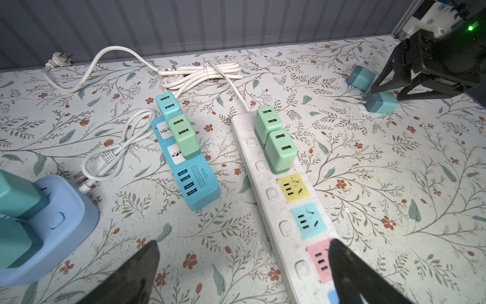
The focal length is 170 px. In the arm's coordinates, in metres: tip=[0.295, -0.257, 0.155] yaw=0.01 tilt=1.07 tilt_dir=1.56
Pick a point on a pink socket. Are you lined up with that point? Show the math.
Pink socket: at (319, 259)
Spot straight below the gripper: (237, 265)
Offset right in the image: about 0.093 m
Offset up in the image: about 0.004 m
Image right, in the arm's axes = (cos(yaw), sin(yaw)) = (cos(0.01), sin(0.01)) = (1.000, 0.010)
Image up, in the arm's axes = (-sin(yaw), cos(yaw)) = (-0.010, 1.000)
Move = offset right * image right + offset up * image up = 0.093 * (1.000, 0.010) + 0.004 * (-0.010, 1.000) = (0.093, 0.005) m
Goal = tip + move = (0.295, -0.257) + (0.093, 0.005) = (0.388, -0.252) m
Distance to move = sqrt(0.093^2 + 0.005^2) = 0.093 m
Lined up (within 0.02 m)? 0.093 >= 0.02, so no
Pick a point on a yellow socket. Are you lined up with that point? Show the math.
Yellow socket: at (292, 188)
Spot straight below the gripper: (237, 265)
Offset right in the image: about 0.075 m
Offset up in the image: about 0.083 m
Image right, in the arm's axes = (cos(yaw), sin(yaw)) = (cos(0.01), sin(0.01)) = (1.000, 0.010)
Image up, in the arm's axes = (-sin(yaw), cos(yaw)) = (-0.010, 1.000)
Move = offset right * image right + offset up * image up = 0.075 * (1.000, 0.010) + 0.083 * (-0.010, 1.000) = (0.074, 0.084) m
Goal = tip + move = (0.295, -0.257) + (0.074, 0.084) = (0.369, -0.173) m
Distance to move = sqrt(0.074^2 + 0.084^2) = 0.112 m
Lined up (within 0.02 m)? 0.112 >= 0.02, so no
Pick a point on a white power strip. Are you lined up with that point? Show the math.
White power strip: at (262, 166)
Spot straight below the gripper: (237, 265)
Offset right in the image: about 0.035 m
Offset up in the image: about 0.113 m
Image right, in the arm's axes = (cos(yaw), sin(yaw)) = (cos(0.01), sin(0.01)) = (1.000, 0.010)
Image up, in the arm's axes = (-sin(yaw), cos(yaw)) = (-0.010, 1.000)
Move = offset right * image right + offset up * image up = 0.035 * (1.000, 0.010) + 0.113 * (-0.010, 1.000) = (0.034, 0.113) m
Goal = tip + move = (0.295, -0.257) + (0.034, 0.113) = (0.329, -0.144) m
Distance to move = sqrt(0.034^2 + 0.113^2) = 0.118 m
Lined up (within 0.02 m)? 0.118 >= 0.02, so no
